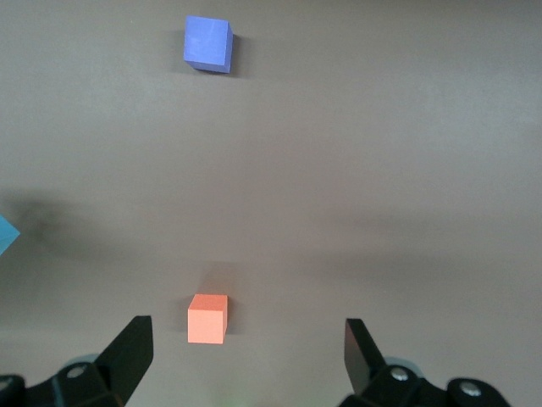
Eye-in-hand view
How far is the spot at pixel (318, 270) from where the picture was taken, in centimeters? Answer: The spot at pixel (318, 270) sits about 60.2 cm away.
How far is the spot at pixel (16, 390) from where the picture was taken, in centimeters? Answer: The spot at pixel (16, 390) sits about 9.8 cm away.
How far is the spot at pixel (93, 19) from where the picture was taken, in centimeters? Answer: The spot at pixel (93, 19) sits about 50.8 cm away.
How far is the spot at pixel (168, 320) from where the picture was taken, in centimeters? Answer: The spot at pixel (168, 320) sits about 62.1 cm away.
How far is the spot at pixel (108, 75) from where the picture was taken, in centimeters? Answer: The spot at pixel (108, 75) sits about 52.5 cm away.
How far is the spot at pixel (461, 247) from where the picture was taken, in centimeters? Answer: The spot at pixel (461, 247) sits about 59.6 cm away.
